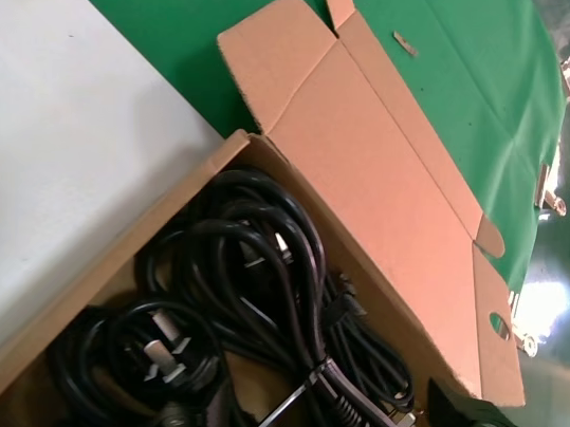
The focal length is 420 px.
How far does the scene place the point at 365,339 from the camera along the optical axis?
9.62 inches

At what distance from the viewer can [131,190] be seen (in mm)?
211

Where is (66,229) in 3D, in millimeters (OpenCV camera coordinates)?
(-99, 8, 191)

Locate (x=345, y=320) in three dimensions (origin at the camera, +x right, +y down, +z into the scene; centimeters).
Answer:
(3.5, 6.2, 23.6)

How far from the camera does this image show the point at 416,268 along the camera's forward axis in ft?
0.885

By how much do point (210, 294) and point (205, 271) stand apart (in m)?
0.011

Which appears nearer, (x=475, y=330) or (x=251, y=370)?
(x=251, y=370)

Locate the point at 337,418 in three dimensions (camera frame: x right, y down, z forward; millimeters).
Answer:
(25, 97, 192)

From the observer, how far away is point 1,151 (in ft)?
0.595

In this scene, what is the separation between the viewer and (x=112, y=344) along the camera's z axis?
17.7 cm

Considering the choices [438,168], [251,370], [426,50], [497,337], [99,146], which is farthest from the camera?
[426,50]

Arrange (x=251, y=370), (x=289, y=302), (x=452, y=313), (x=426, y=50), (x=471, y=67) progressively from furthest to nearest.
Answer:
(x=471, y=67) → (x=426, y=50) → (x=452, y=313) → (x=251, y=370) → (x=289, y=302)

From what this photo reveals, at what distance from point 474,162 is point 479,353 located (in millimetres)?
219

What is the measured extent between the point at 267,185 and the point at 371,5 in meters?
0.261

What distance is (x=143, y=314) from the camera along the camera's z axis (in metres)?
0.182

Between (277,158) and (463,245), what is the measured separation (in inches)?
9.62

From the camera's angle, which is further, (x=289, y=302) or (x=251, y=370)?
(x=251, y=370)

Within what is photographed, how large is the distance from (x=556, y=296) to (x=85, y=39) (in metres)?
2.955

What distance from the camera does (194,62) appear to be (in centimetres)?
24.9

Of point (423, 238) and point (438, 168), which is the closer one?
point (423, 238)

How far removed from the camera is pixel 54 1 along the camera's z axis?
204 mm

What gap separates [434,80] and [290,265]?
12.34 inches

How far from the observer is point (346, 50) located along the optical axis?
0.324 metres
